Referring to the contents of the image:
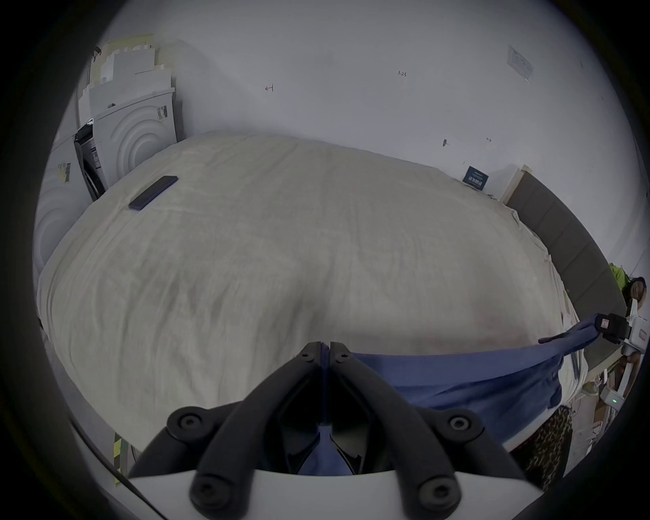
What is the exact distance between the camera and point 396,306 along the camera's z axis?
0.285 m

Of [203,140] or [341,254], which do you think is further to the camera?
[203,140]

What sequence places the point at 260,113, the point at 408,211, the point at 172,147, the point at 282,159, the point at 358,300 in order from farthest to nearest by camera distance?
the point at 260,113, the point at 172,147, the point at 282,159, the point at 408,211, the point at 358,300

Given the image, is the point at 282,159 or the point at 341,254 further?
the point at 282,159

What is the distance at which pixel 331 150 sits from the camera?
0.742 meters

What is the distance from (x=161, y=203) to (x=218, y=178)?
17.0cm

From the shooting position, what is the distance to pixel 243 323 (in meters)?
0.227

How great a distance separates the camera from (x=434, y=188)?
657 mm

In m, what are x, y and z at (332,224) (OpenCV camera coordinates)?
(0.015, -0.071, 0.379)

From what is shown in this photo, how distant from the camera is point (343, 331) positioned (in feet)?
0.806

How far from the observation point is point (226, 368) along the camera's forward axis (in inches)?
7.30

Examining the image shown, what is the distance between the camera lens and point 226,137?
2.432ft

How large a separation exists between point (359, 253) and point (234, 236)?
0.747 ft

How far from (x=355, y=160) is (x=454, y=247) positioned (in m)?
0.497

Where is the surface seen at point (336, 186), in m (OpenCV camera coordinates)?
(0.030, -0.201, 0.496)

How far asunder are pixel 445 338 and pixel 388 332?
11.0 cm

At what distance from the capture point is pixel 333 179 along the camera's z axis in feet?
1.710

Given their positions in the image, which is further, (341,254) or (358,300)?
(341,254)

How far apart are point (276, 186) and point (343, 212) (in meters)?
0.182

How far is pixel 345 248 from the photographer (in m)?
0.344

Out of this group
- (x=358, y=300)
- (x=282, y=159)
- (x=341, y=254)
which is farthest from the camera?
(x=282, y=159)

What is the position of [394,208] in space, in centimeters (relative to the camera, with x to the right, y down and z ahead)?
(18.1, -13.6, 47.2)

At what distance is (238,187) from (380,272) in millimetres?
387
